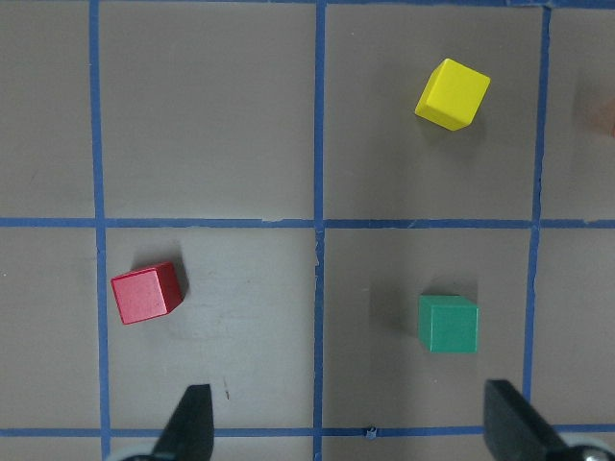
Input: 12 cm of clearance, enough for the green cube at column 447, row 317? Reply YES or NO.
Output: YES
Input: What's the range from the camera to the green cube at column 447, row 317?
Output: 452 mm
